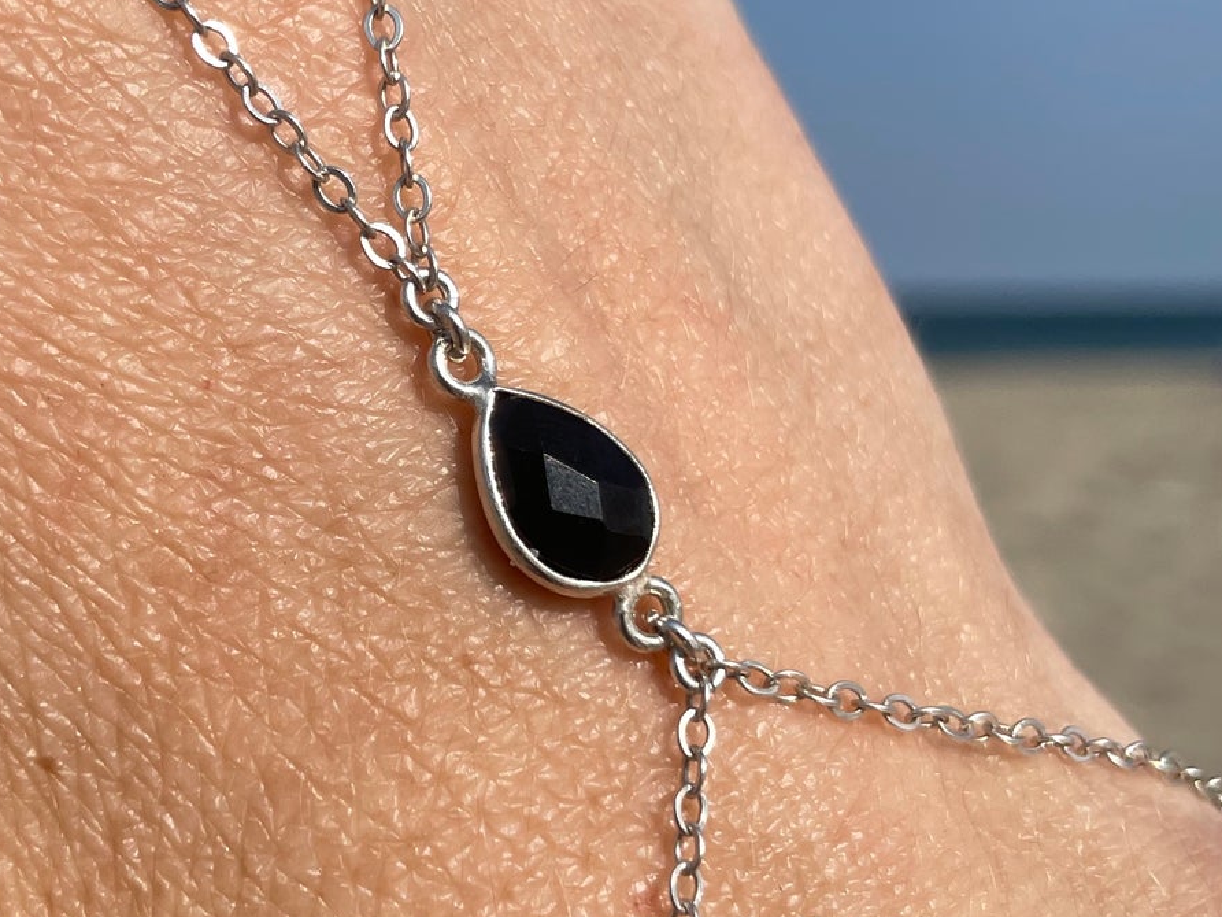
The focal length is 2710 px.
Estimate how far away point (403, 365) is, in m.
0.145
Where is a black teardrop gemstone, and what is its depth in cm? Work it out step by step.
Position in the image: (562, 492)
Edges: (488, 398), (633, 580)
Span in pixels = √((633 − 488)² + (580 − 398)²) = 233 px
Physical span ≈ 1.2 cm
Distance = focal length × physical span ÷ span in pixels = 2710 × 1.2 ÷ 233 = 14.0 cm
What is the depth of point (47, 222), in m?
0.141
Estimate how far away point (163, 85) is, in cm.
14.4
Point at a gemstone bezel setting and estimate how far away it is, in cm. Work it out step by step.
Position in the image: (508, 506)
Edges: (488, 389), (613, 590)
Span in pixels = √((613 − 488)² + (590 − 389)²) = 237 px
Physical span ≈ 1.2 cm
Distance = focal length × physical span ÷ span in pixels = 2710 × 1.2 ÷ 237 = 13.7 cm
